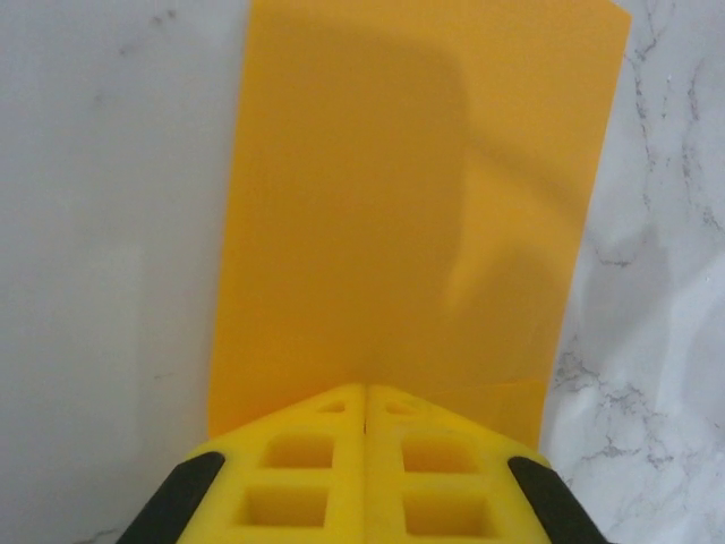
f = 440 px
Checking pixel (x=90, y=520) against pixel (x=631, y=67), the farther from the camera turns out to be pixel (x=631, y=67).
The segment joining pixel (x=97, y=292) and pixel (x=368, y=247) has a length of 47 mm.
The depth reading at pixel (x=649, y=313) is 161 mm.
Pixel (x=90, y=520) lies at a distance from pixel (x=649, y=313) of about 177 mm.
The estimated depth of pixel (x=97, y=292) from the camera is 63 mm.
